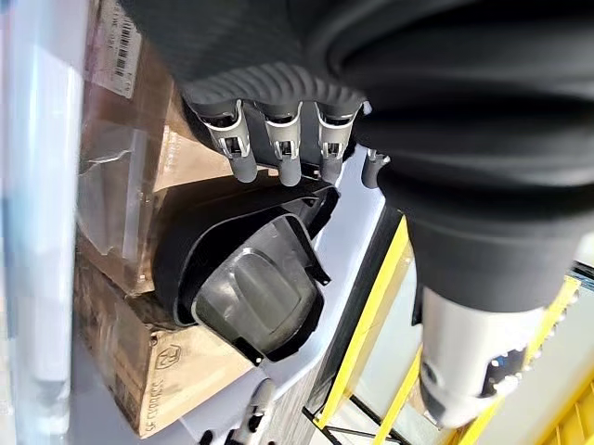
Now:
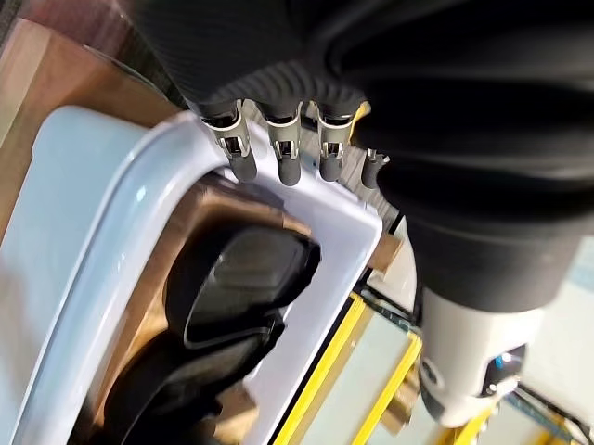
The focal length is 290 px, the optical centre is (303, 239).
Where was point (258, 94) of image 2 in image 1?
on the gripper
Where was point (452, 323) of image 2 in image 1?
on the gripper
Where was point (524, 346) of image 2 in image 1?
on the gripper
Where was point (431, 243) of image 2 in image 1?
on the gripper
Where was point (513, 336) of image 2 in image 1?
on the gripper
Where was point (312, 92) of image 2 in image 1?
on the gripper
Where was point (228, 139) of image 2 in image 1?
on the gripper
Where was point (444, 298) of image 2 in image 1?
on the gripper
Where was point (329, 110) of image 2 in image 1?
on the gripper
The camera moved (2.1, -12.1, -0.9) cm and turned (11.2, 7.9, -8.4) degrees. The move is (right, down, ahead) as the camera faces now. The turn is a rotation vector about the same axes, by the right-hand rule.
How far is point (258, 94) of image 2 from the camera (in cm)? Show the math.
Match in image 1: it moves with the camera, so can't triangulate
Estimated depth ≈ 8.5 cm
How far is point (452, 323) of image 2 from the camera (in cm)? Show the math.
Match in image 1: it moves with the camera, so can't triangulate
Estimated depth ≈ 6.8 cm
